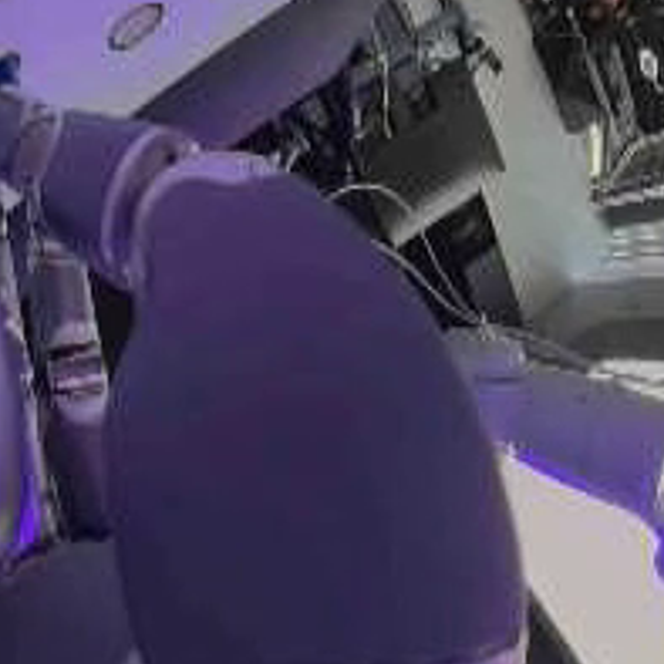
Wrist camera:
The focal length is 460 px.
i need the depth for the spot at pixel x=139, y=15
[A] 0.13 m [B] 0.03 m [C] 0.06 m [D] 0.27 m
A
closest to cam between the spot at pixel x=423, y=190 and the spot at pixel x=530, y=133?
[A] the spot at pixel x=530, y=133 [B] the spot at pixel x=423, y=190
B
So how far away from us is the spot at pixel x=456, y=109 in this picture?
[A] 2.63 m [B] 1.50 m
B
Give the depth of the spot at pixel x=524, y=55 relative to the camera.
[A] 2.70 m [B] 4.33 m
A
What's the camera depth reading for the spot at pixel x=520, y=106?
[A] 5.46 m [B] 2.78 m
B
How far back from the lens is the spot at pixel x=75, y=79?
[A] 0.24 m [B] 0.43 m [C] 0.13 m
C
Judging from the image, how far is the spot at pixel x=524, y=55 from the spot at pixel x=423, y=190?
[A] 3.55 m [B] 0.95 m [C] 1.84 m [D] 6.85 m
C
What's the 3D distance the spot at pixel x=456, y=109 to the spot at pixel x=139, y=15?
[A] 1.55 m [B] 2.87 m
A
